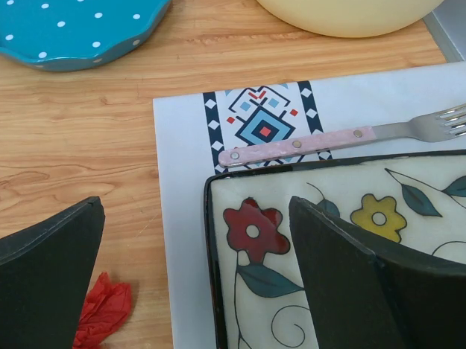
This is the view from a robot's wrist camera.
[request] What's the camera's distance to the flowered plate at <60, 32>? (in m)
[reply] Estimated at 0.295 metres.
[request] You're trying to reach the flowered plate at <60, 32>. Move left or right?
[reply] Left!
